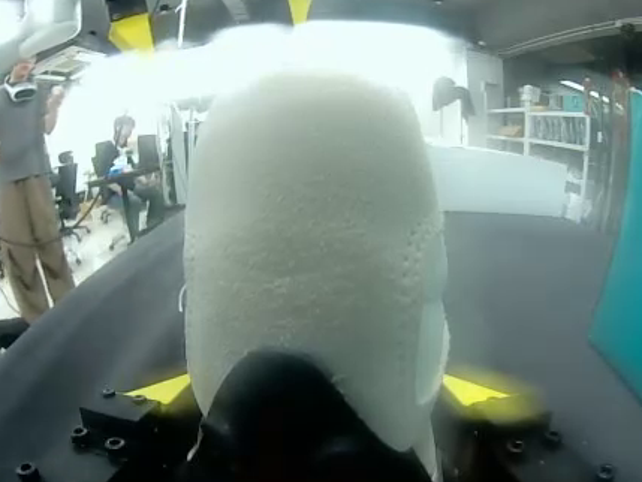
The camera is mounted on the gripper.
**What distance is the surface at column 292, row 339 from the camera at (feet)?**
0.2 feet

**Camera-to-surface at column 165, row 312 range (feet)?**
0.6 feet

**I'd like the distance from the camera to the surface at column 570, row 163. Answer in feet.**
8.9 feet

